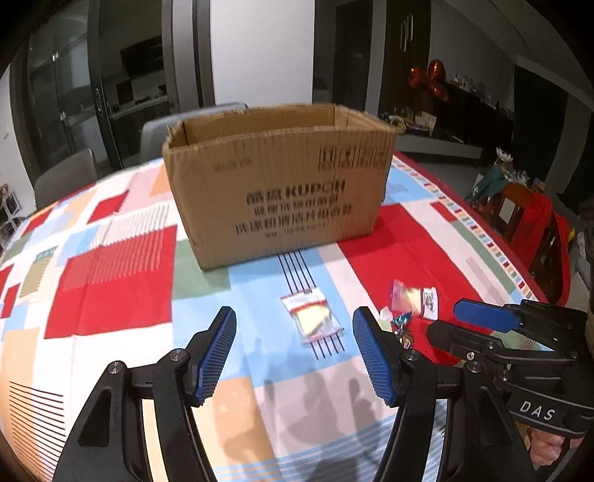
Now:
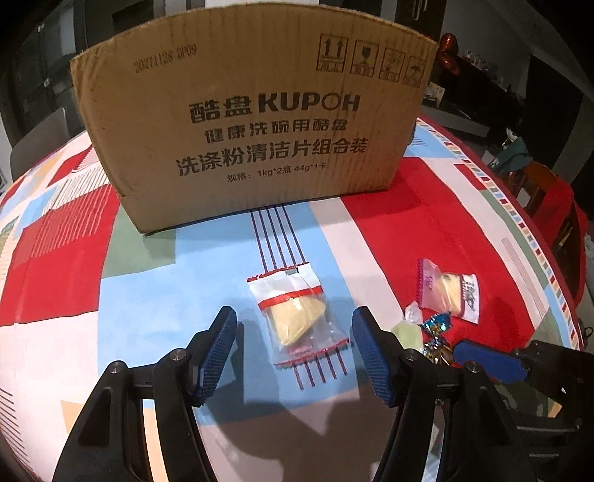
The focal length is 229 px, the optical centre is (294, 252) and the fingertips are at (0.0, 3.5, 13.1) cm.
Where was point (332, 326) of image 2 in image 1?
[334, 322]
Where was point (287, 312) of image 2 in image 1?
[306, 315]
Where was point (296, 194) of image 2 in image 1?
[307, 243]
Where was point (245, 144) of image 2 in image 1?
[277, 216]
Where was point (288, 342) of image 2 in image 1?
[308, 332]
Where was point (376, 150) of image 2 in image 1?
[358, 211]
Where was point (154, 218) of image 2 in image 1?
[214, 260]
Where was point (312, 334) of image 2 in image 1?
[322, 327]
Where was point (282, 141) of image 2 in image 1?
[299, 213]
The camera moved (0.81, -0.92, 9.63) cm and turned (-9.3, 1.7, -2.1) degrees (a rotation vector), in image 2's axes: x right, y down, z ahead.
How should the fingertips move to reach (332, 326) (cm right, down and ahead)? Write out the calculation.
Match in image 1: (334, 322)
Lens distortion: small
Corrected for the turn = (334, 322) rotated by (9.3, -1.7, 2.1) degrees = (324, 284)
Shift in y = 284 - 326 = -42 px
Pixels from centre = 284 - 252 = 32 px
Depth = (focal length × move down - pixels from centre × move ahead) / shift = (229 × (-0.92) - 32 × 9.63) / (-42) = (-210.68 - 308.16) / (-42) = -518.84 / (-42) = 12.4 cm
Right of the camera ≈ 2.2 cm
Down from the camera ≈ 4.2 cm
From the fingertips = (right, down, depth) - fingertips = (2.2, 4.2, 12.4) - (0.0, 3.5, 13.1) = (2.2, 0.7, -0.7) cm
Between the fingers? maybe
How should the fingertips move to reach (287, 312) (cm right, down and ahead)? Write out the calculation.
Match in image 1: (306, 315)
Lens distortion: small
Corrected for the turn = (306, 315) rotated by (9.3, -1.7, 2.1) degrees = (297, 277)
Shift in y = 277 - 312 = -35 px
Pixels from centre = 277 - 252 = 25 px
Depth = (focal length × move down - pixels from centre × move ahead) / shift = (229 × (-0.92) - 25 × 9.63) / (-35) = (-210.68 - 240.75) / (-35) = -451.43 / (-35) = 12.9 cm
Right of the camera = (x - centre x) × depth / focal length = (287 - 294) × 12.9 / 229 = -0.4 cm
Down from the camera = (y - centre y) × depth / focal length = (312 - 252) × 12.9 / 229 = 3.4 cm
From the fingertips = (right, down, depth) - fingertips = (-0.4, 3.4, 12.9) - (0.0, 3.5, 13.1) = (-0.4, -0.1, -0.2) cm
Between the fingers? yes
